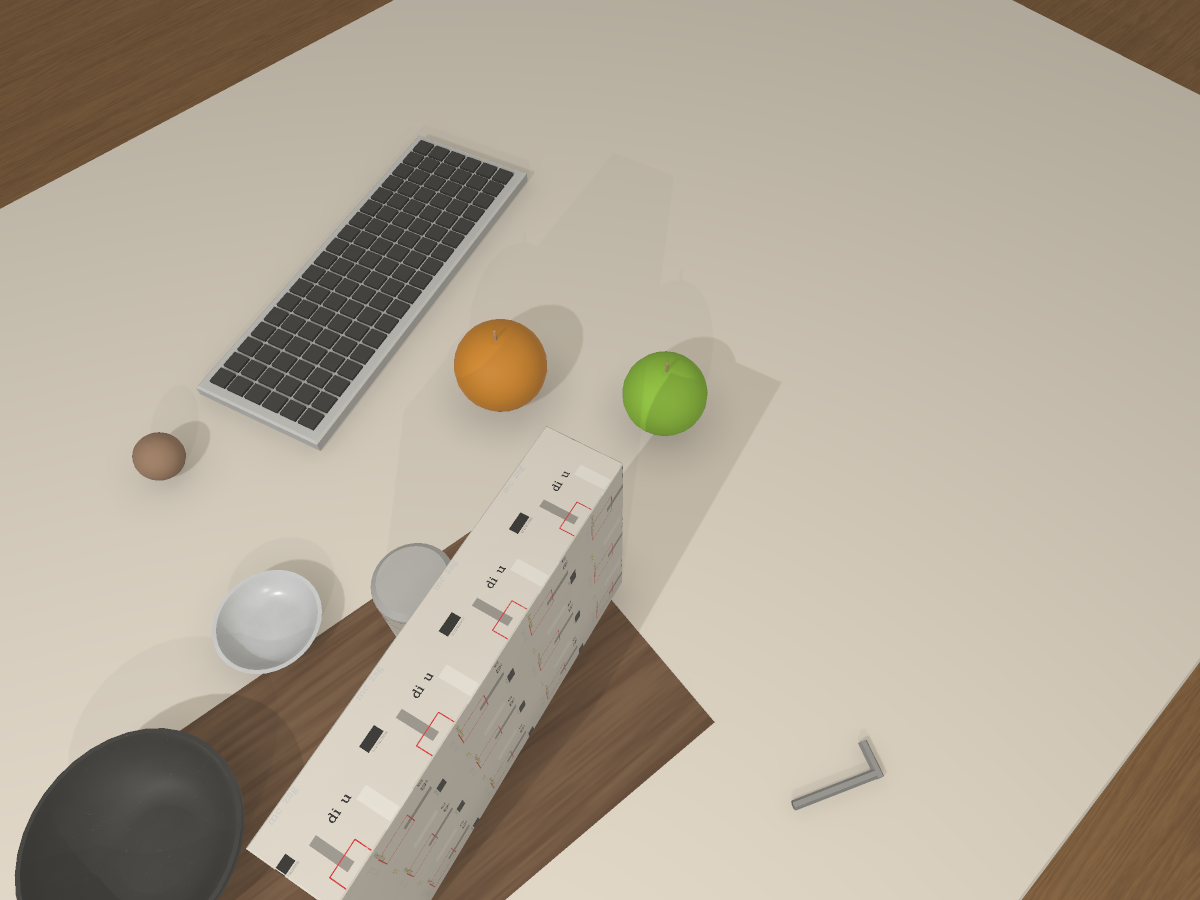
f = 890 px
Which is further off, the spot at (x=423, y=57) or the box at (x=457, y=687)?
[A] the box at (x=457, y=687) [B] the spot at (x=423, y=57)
[B]
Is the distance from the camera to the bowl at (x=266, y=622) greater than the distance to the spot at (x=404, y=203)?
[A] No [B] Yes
[A]
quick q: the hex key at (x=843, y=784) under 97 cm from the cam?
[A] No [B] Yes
[B]
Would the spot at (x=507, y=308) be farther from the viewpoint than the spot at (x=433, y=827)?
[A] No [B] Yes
[B]
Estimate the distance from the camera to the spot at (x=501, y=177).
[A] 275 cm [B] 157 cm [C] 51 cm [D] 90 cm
[D]
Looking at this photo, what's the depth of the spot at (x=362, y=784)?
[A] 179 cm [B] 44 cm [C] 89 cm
[B]
